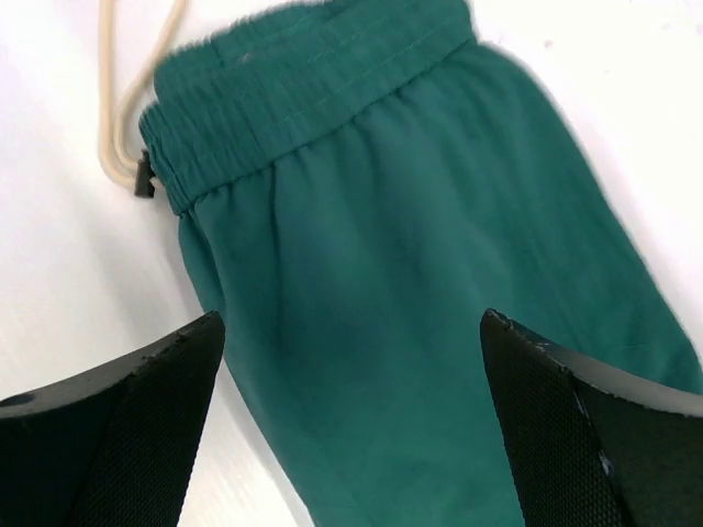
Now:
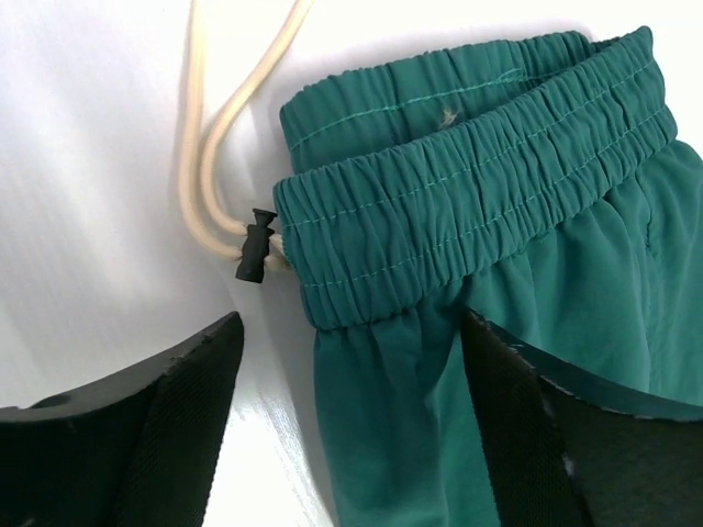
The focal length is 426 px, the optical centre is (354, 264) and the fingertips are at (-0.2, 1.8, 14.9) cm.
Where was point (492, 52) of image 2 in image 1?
[288, 13]
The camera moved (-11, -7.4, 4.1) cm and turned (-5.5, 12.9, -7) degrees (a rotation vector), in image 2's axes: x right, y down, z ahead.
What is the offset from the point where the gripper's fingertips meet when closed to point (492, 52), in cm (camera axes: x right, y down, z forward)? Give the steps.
Same point in image 1: (288, 13)
Lens distortion: small
With the camera's turn undone = (288, 13) rotated by (5.5, -12.9, 7) degrees = (215, -76)
Disparity in x = 215 − 492 = -277 px
Pixels from centre = 215 − 354 = -139 px
Depth = (focal length × move right − pixels from centre × move ahead) ÷ disparity = (426 × (-11) − (-139) × 4.1) ÷ (-277) = (-4686 − (-569.9)) ÷ (-277) = -4116.1 ÷ (-277) = 14.9 cm
Right of the camera = (x − centre x) × depth ÷ focal length = (492 − 354) × 14.9 ÷ 426 = 4.8 cm
Down from the camera = (y − centre y) × depth ÷ focal length = (52 − 264) × 14.9 ÷ 426 = -7.4 cm
From the fingertips = (right, down, depth) − fingertips = (4.8, -7.4, 14.9) − (-0.2, 1.8, 14.9) = (5.0, -9.2, 0.0) cm
Between the fingers? no
